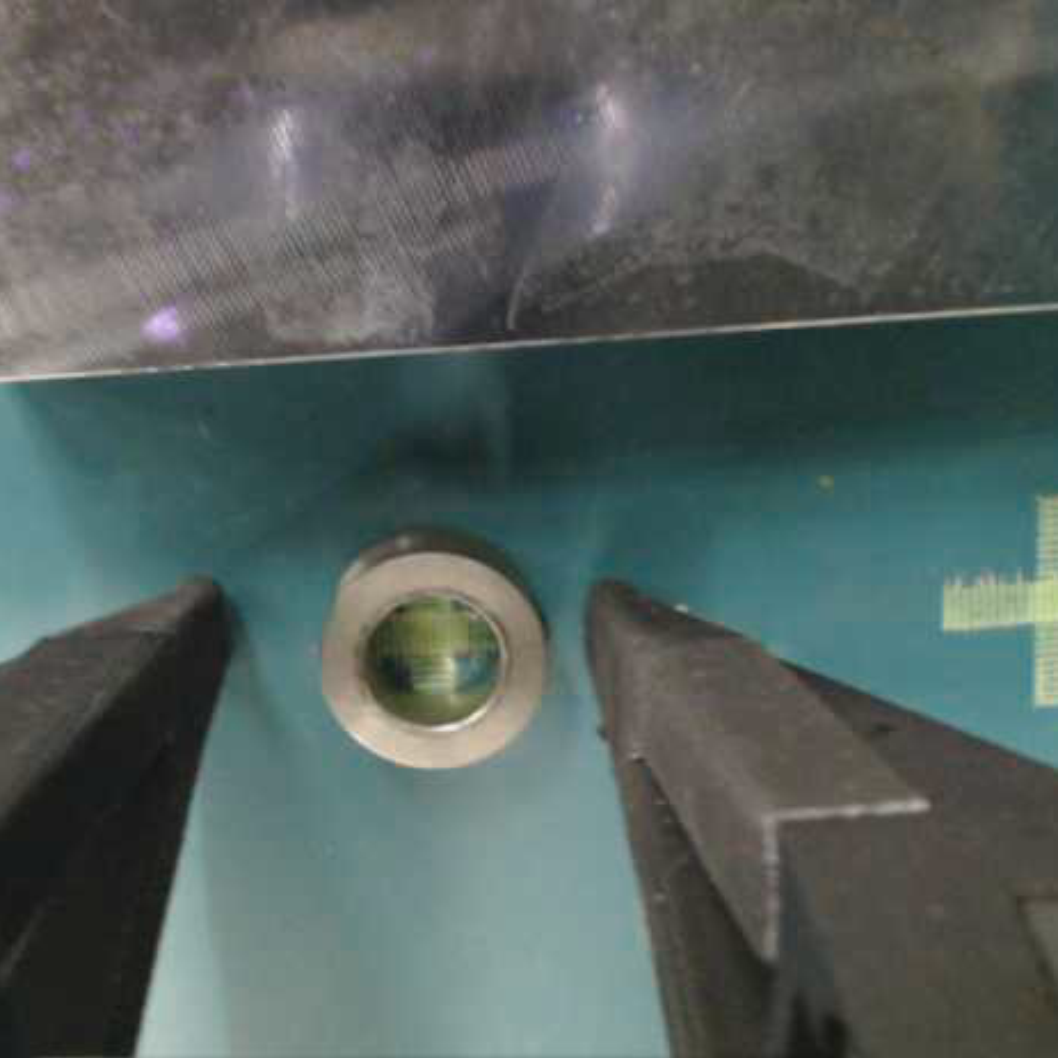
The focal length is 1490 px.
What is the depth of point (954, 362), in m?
0.16
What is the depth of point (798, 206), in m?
0.13
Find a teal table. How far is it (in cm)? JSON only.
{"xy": [270, 960], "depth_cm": 18.3}
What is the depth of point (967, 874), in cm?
8.2
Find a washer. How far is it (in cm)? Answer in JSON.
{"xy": [437, 650], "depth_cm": 17.2}
